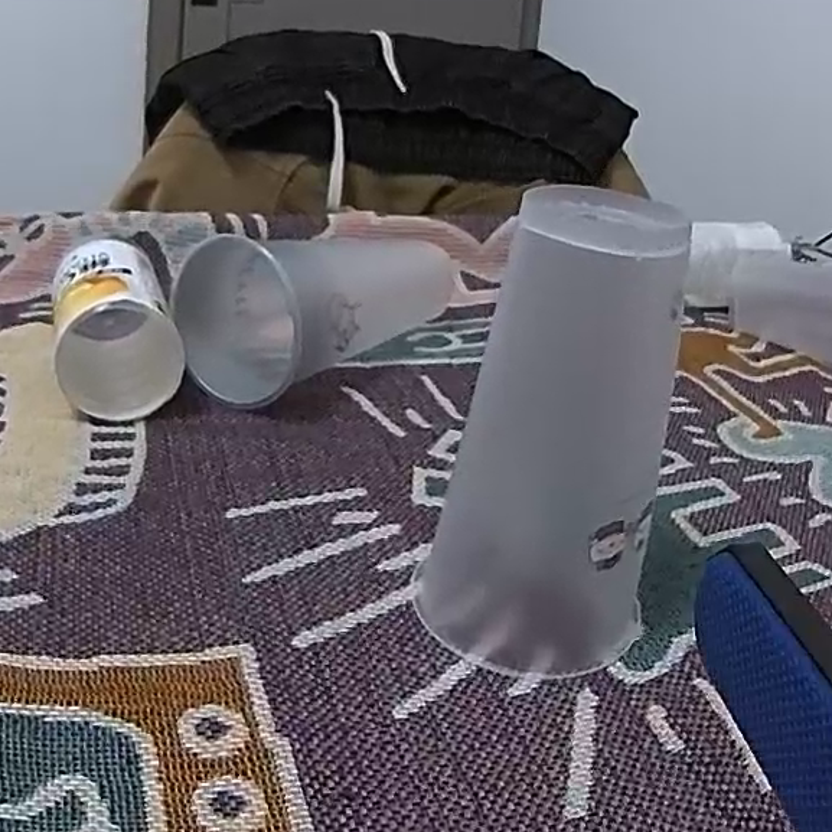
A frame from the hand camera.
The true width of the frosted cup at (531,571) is 0.063 meters.
